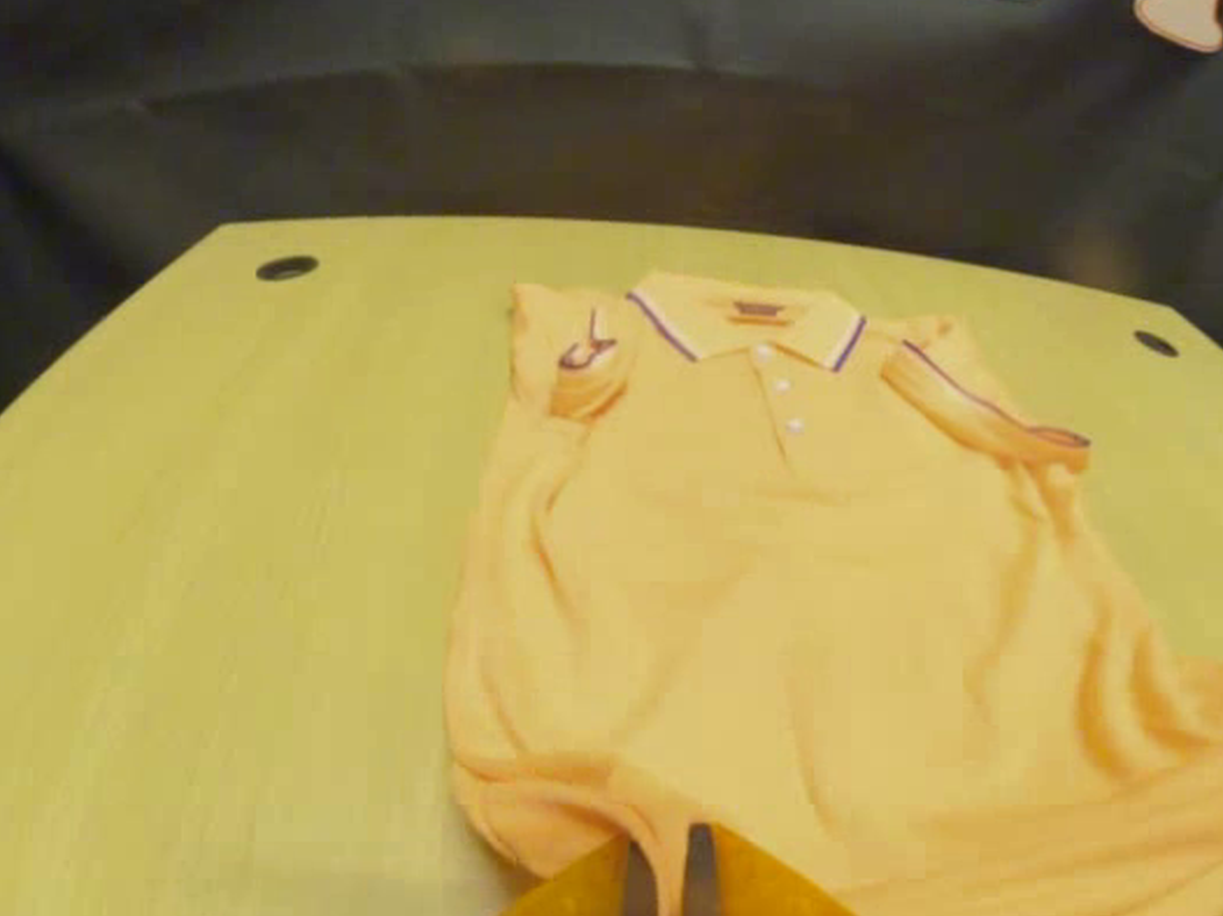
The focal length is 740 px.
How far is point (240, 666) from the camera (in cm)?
27.1
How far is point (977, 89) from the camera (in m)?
0.65
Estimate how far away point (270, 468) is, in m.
0.38
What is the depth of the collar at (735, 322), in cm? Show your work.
Actual size: about 16.6 cm
Opposite edges: (642, 311), (859, 337)
Apparent size = sqrt((859 - 642)^2 + (337 - 311)^2) = 219 px
Distance from the camera = focal length * actual size / apparent size = 740 * 16.6 / 219 = 56.1 cm
